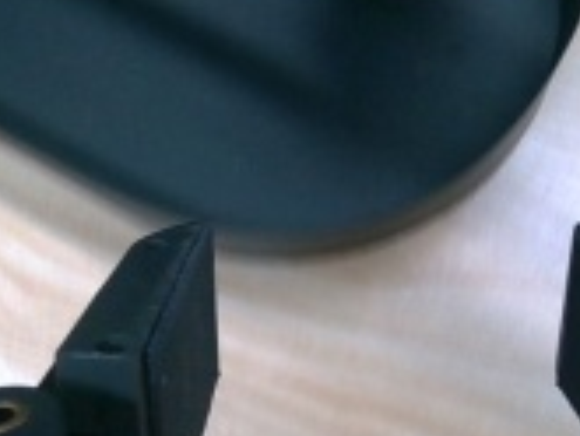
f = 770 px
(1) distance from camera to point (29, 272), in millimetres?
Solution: 204 mm
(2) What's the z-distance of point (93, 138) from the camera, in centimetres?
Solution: 21.2 cm
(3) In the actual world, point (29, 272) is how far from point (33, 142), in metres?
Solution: 0.036 m
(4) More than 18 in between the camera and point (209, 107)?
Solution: No
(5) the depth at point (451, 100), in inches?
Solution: 8.0 in
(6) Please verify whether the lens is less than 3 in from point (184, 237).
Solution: No
